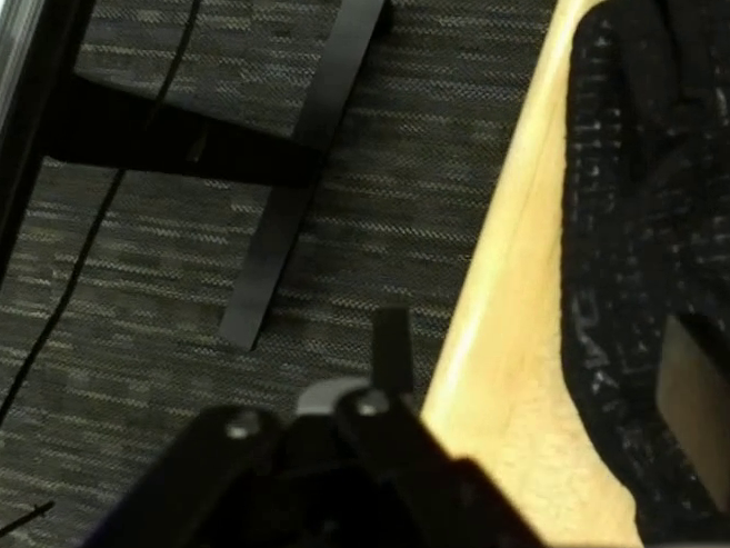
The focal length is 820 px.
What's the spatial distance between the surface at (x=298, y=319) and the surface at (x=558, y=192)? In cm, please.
The distance is about 102.5cm.
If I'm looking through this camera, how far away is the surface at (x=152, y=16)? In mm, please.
1291mm from the camera.
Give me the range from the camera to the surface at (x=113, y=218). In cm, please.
Looks like 134.1cm.
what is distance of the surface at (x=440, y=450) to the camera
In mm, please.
Close to 105mm.
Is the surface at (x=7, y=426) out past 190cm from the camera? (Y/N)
N
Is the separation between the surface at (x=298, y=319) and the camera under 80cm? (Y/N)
N
